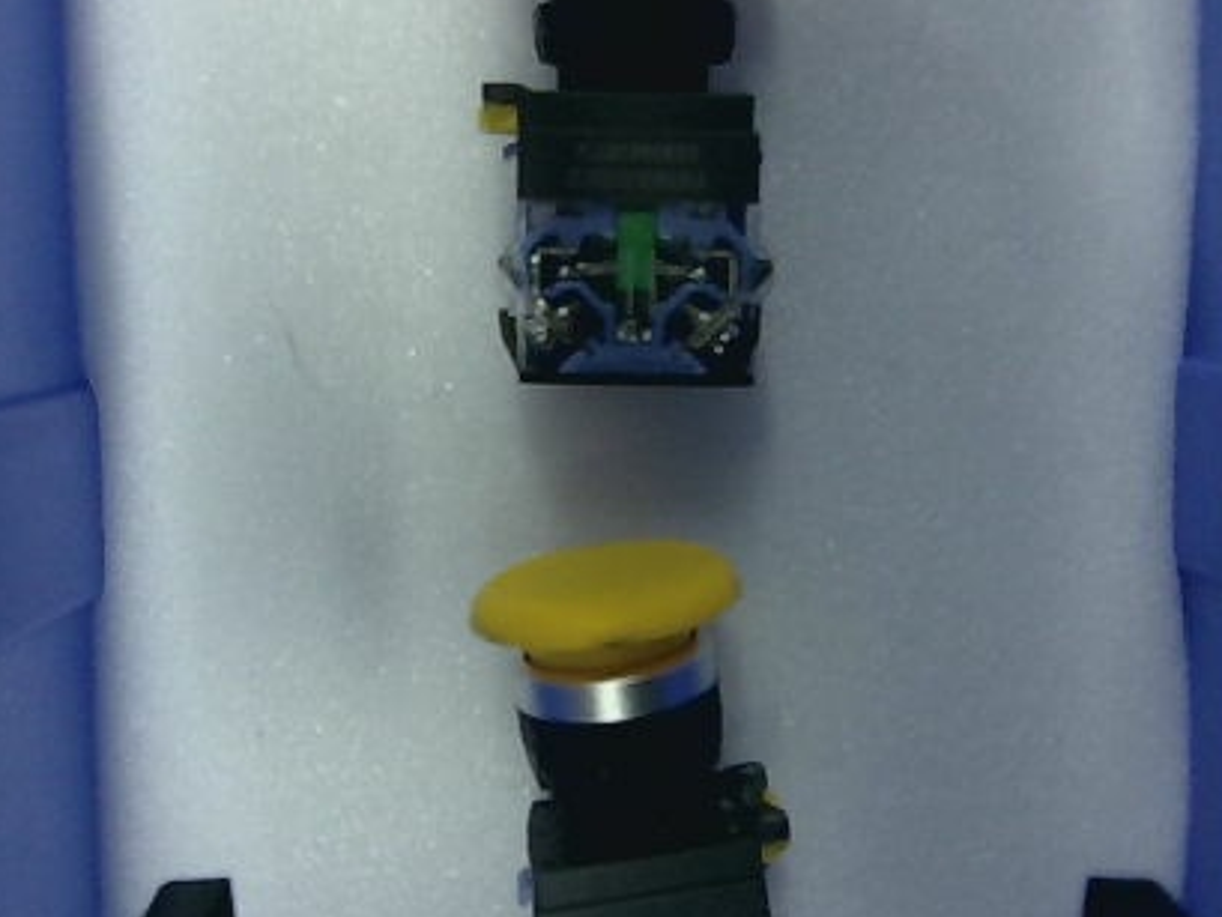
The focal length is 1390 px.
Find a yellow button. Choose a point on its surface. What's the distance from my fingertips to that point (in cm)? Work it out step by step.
Where the fingertips would meet: pixel (671, 905), depth ≈ 16.0 cm
Yellow button: pixel (593, 610), depth ≈ 19.4 cm
Forward = object depth − fingertip depth = 19.4 − 16.0 = 3.4 cm
Right of the fingertips ≈ -0.8 cm
Down from the fingertips ≈ -2.9 cm
Straight-line distance = √(forward² + right² + down²) = √(3.4² + (-0.8)² + (-2.9)²) = 4.5 cm
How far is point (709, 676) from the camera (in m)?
0.196
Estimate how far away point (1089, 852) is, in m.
0.220
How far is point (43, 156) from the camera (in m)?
0.204
